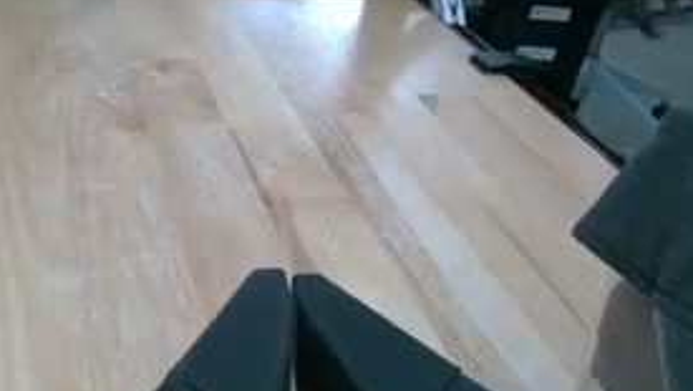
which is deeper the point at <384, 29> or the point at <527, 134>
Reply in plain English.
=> I'd go with the point at <384, 29>.
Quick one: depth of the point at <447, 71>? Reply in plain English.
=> The camera is 61.0 centimetres from the point at <447, 71>.
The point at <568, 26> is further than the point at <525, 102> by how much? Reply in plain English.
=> Estimated 29.2 centimetres.
